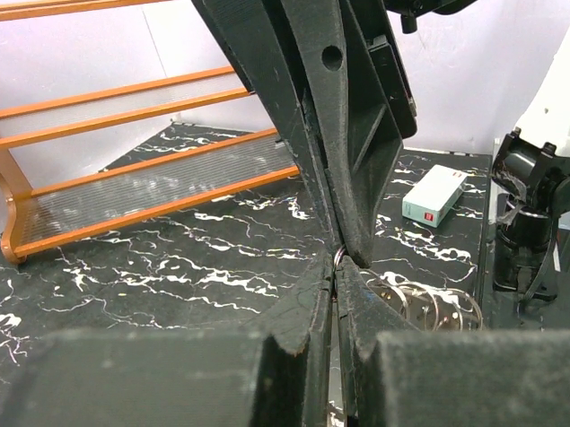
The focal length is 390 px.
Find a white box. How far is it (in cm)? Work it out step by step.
Location: (433, 196)
Edge pixels: (418, 182), (451, 207)
Apparent size = sqrt((451 - 418)**2 + (207 - 182)**2) = 41 px
Actual size ~ 6.2 cm
Depth = focal length * actual size / apparent size = 390 * 6.2 / 41 = 59.0 cm
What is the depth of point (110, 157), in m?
0.779
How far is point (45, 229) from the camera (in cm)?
59.0
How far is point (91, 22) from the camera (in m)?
0.705
